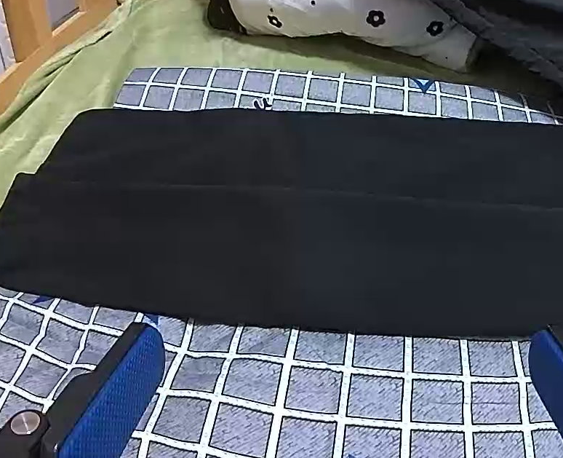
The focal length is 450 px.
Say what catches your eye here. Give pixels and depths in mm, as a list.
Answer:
- checked blanket [326, 424]: 265 mm

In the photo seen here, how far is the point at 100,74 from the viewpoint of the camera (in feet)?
2.062

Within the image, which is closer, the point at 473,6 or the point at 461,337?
the point at 461,337

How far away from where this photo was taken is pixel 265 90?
54.0 cm

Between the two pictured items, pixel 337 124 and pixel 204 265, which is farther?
pixel 337 124

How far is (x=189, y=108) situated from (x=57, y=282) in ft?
0.934

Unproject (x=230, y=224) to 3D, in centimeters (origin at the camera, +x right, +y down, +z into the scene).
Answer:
(-4.3, -0.3, 37.7)

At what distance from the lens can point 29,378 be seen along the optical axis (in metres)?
0.290

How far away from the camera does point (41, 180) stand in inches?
16.49

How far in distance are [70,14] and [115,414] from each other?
88.5 centimetres

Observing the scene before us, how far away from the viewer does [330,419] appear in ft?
0.877

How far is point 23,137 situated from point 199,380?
1.445 ft

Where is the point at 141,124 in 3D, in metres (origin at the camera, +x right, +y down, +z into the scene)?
(-0.168, -0.120, 0.502)

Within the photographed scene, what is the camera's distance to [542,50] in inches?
18.36

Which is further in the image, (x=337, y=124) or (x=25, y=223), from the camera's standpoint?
(x=337, y=124)

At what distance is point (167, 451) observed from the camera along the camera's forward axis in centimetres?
25.4

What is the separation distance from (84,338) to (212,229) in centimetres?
14.1

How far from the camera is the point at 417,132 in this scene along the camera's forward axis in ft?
1.555
